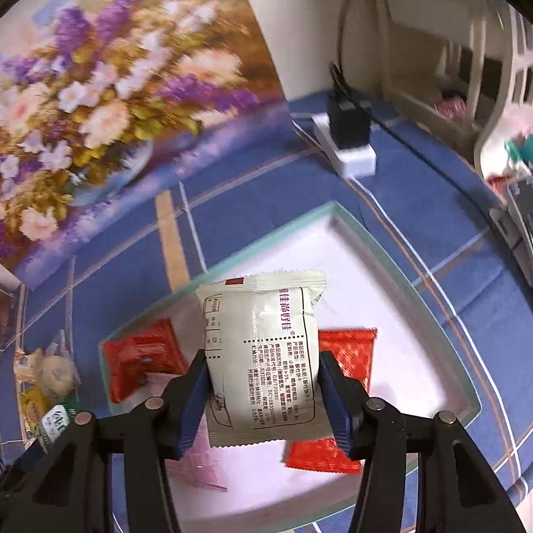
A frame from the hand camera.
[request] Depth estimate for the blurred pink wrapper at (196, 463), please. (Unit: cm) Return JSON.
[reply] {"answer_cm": 17.0}
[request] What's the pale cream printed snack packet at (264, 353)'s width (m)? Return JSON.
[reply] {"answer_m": 0.047}
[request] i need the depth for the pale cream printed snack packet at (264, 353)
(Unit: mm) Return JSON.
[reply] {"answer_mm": 99}
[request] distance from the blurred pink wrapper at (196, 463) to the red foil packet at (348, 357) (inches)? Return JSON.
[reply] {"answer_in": 6.1}
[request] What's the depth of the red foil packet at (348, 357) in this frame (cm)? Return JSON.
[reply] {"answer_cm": 18.1}
